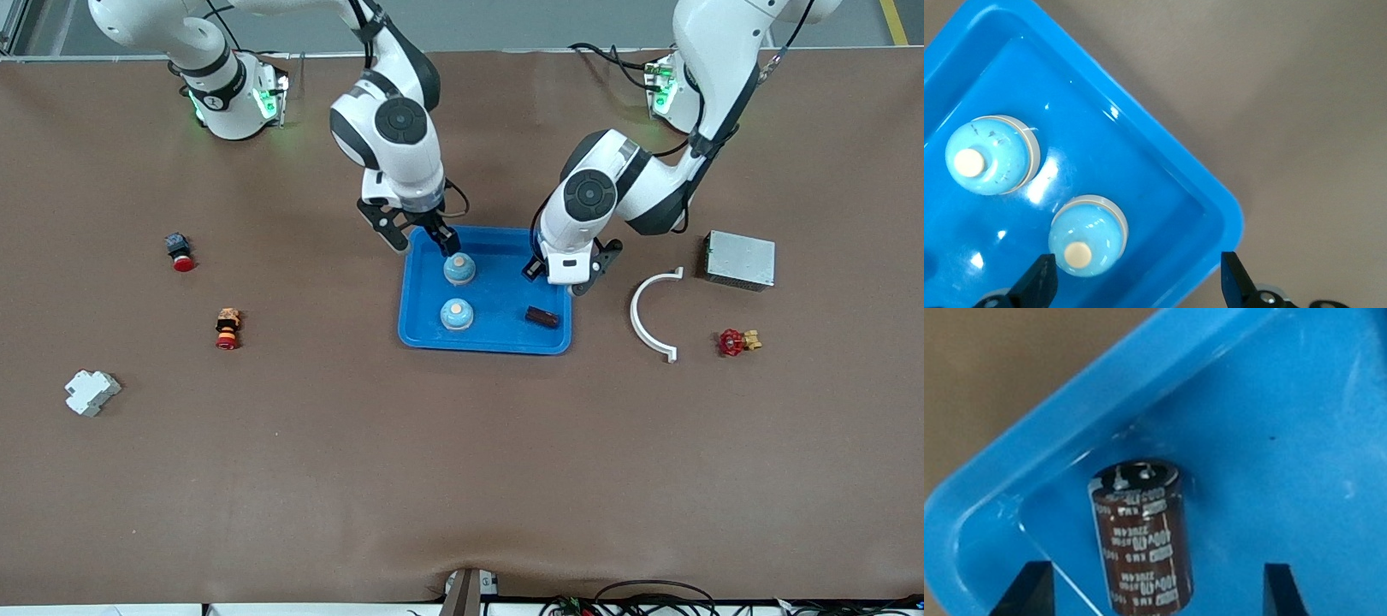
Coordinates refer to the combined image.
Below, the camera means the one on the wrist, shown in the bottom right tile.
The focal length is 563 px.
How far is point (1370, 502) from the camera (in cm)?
19.2
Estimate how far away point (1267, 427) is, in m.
0.19
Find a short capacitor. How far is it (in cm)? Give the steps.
Position in the image: (1141, 538)
Endpoints: (1100, 548), (1185, 533)
Apparent size = √((1185 − 1100)² + (548 − 533)²) = 86 px
True size ≈ 2.8 cm
Distance = focal length × true size / apparent size = 563 × 2.8 / 86 = 18.3 cm
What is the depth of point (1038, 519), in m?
0.21
